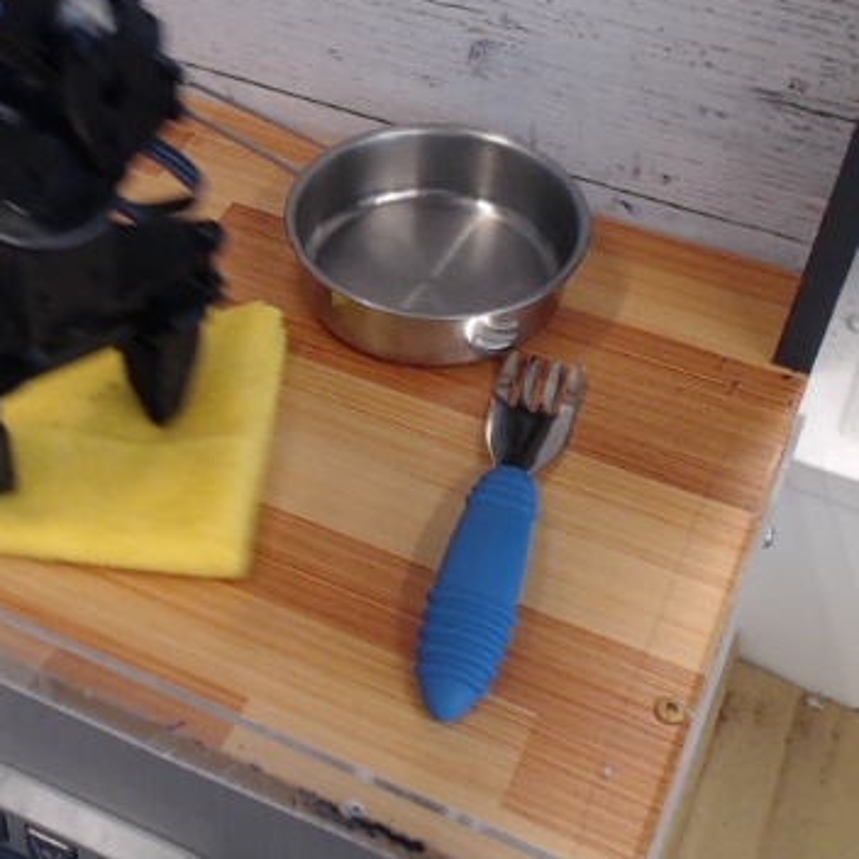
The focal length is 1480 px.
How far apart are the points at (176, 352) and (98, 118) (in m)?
0.11
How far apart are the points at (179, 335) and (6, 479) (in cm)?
6.8
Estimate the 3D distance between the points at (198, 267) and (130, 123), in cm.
8.5
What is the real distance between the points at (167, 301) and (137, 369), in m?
0.05
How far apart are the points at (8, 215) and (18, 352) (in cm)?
6.3
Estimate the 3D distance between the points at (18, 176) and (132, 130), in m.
0.03
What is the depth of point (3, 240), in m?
0.36
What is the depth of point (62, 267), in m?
0.38
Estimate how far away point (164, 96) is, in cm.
36.1
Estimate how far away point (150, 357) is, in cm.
44.7
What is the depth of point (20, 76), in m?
0.34
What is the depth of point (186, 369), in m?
0.44
